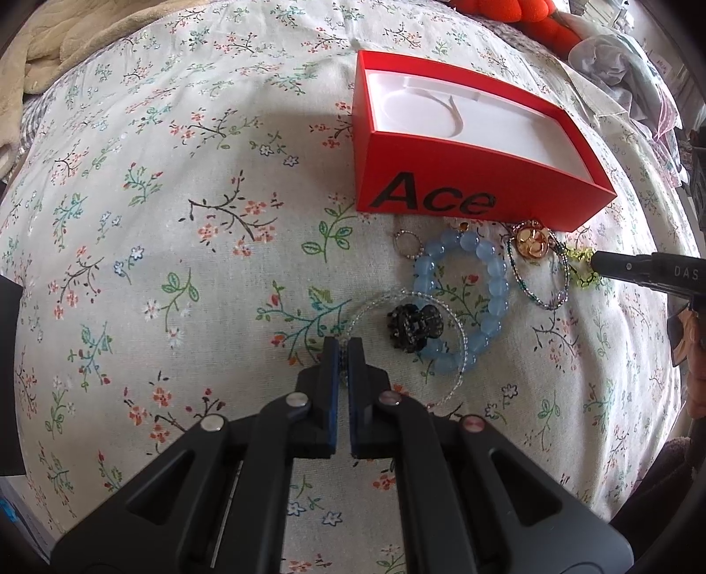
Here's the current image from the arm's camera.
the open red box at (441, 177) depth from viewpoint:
11.8 cm
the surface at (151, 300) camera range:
11.9 cm
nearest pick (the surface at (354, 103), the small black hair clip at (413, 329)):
the small black hair clip at (413, 329)
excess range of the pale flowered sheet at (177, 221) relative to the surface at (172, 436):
3.3 cm
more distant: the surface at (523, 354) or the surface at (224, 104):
the surface at (224, 104)
